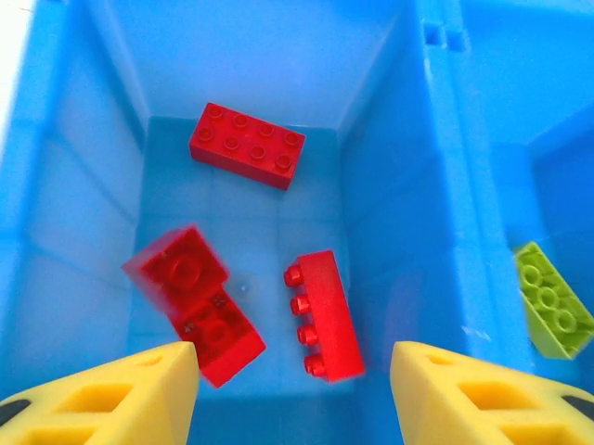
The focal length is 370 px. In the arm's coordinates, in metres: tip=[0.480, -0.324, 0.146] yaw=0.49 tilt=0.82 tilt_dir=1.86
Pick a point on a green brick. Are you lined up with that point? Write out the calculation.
Green brick: at (552, 301)
Spot straight below the gripper: (254, 359)
Offset right in the picture ~ 0.180 m
Offset up in the picture ~ 0.030 m
Picture right, in the arm's axes = (cos(yaw), sin(yaw)) = (cos(0.49), sin(0.49)) = (0.882, 0.471)
Picture up, in the arm's axes = (-sin(yaw), cos(yaw)) = (-0.471, 0.882)
Move = offset right * picture right + offset up * picture up = 0.180 * (0.882, 0.471) + 0.030 * (-0.471, 0.882) = (0.145, 0.111) m
New position = tip + move = (0.480, -0.324) + (0.145, 0.111) = (0.625, -0.213) m
Distance to move = sqrt(0.145**2 + 0.111**2) = 0.183 m
Lined up (within 0.02 m)? 0.183 >= 0.02, so no
